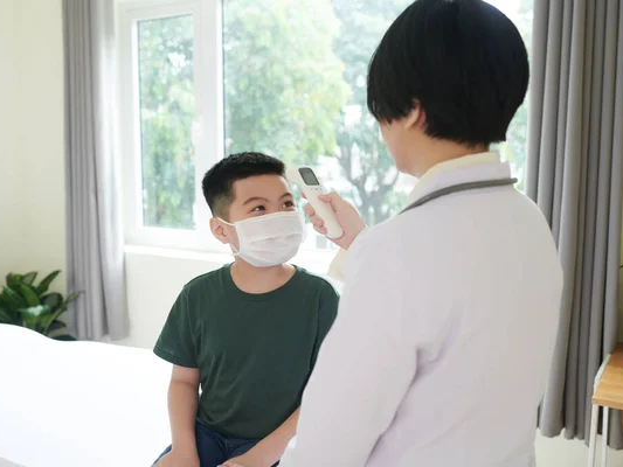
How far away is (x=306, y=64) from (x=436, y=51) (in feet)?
7.44

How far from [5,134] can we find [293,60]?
5.51ft

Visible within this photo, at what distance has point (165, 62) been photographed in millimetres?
3243

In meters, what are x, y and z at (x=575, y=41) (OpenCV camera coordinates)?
(0.81, -0.59, 1.96)

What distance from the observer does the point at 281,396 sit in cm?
131

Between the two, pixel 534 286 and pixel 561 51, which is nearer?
pixel 534 286

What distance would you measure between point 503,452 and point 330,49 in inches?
92.5

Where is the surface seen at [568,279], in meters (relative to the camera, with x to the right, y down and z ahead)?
(0.81, 0.15, 2.03)

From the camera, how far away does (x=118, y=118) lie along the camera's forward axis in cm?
322

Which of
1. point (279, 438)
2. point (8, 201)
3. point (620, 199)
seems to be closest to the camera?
point (279, 438)

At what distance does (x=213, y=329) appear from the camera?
53.0 inches

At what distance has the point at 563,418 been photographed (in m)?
2.14

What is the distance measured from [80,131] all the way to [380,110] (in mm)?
2736

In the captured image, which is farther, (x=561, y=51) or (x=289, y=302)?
(x=561, y=51)

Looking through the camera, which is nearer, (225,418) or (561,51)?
(225,418)

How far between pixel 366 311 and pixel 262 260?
74 cm

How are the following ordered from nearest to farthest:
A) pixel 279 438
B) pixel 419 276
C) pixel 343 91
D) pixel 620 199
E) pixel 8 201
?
pixel 419 276
pixel 279 438
pixel 620 199
pixel 343 91
pixel 8 201

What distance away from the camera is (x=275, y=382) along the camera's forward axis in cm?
131

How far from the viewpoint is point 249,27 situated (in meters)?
2.99

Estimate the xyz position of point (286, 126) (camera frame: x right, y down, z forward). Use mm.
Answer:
(-115, -498, 2955)

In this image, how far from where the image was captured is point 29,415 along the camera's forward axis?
1.76 m

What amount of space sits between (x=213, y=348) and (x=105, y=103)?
2132 millimetres

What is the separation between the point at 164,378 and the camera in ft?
6.76
